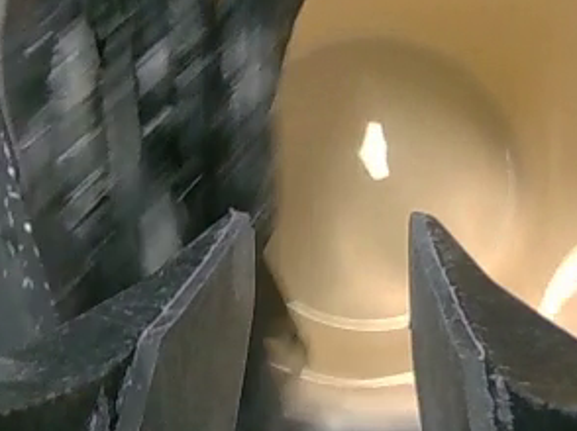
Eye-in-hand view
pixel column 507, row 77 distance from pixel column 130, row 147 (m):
0.314
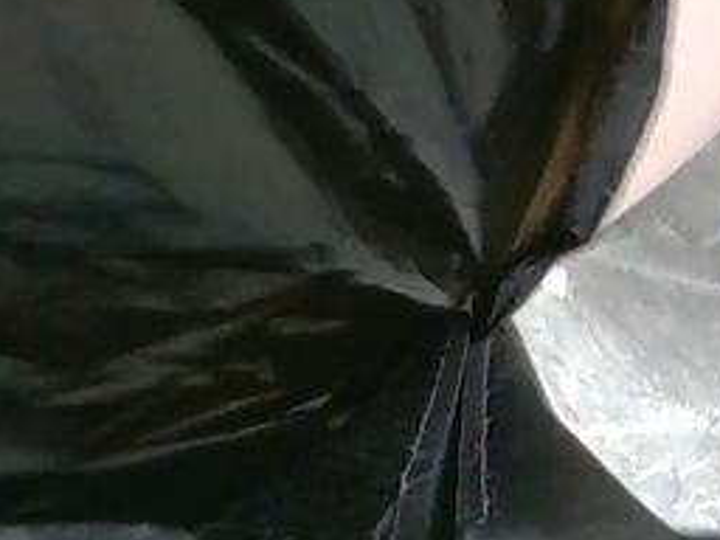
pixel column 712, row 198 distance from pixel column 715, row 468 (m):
0.078
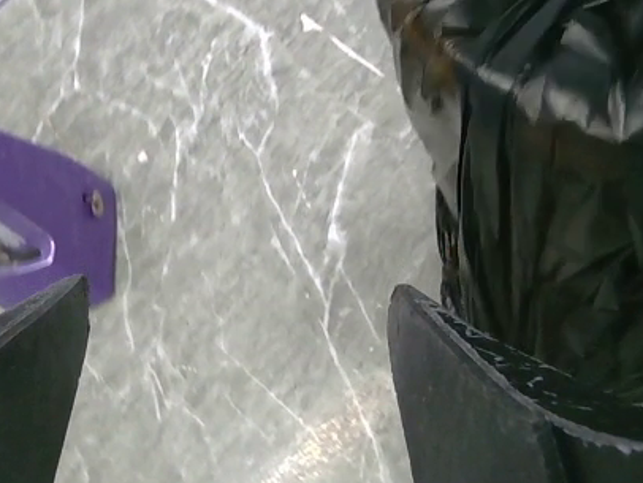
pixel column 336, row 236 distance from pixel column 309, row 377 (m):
0.100
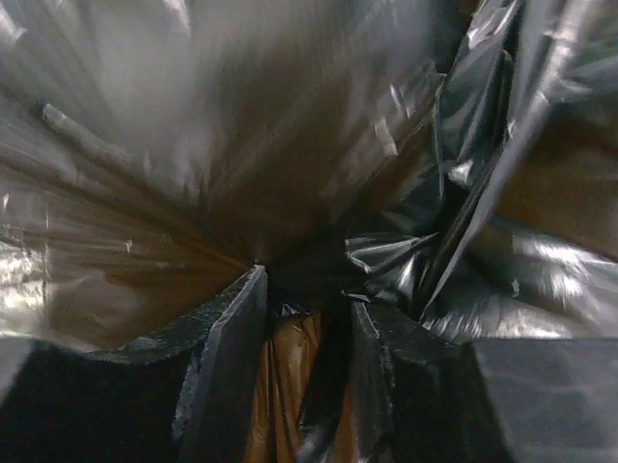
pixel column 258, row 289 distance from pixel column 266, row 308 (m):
0.013
